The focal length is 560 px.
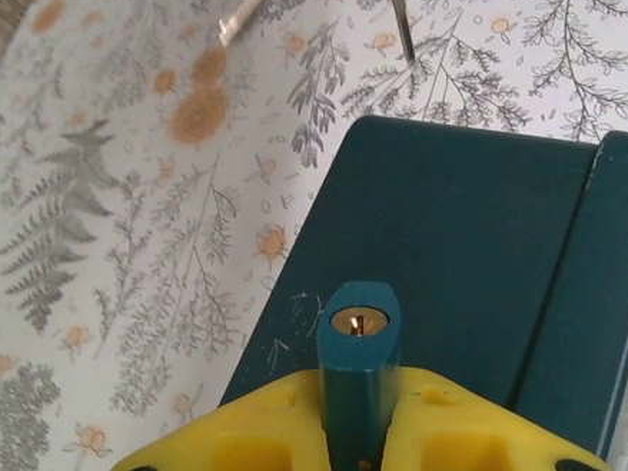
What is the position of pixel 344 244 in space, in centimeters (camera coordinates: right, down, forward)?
(0.7, 0.2, 13.6)

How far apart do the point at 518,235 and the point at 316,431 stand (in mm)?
66

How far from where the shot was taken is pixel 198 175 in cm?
34.7

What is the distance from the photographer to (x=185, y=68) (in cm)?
39.9

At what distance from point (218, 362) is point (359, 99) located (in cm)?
16.1

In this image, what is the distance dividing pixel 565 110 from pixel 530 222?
166 mm

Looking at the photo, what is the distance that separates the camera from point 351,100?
0.317m

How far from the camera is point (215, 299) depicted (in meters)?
0.301

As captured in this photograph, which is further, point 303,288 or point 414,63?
point 414,63

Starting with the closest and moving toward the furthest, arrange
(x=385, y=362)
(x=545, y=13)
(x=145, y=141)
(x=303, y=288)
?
(x=385, y=362)
(x=303, y=288)
(x=545, y=13)
(x=145, y=141)

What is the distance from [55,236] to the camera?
0.382 metres

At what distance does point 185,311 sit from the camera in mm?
307

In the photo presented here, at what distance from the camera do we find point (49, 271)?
369 mm

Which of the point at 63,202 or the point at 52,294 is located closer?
the point at 52,294

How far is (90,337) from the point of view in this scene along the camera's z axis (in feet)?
1.081

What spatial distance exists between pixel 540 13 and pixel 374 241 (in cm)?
21.9

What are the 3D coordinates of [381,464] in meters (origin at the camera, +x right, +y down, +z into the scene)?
(0.008, 0.026, 0.065)

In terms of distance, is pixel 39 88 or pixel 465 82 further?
pixel 39 88

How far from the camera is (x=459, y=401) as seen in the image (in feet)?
0.263

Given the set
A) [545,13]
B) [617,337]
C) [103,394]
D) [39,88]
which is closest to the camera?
[617,337]

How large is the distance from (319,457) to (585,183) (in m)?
0.083

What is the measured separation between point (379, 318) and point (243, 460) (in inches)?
0.99

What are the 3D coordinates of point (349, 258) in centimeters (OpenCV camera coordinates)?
(0.9, 0.5, 13.4)
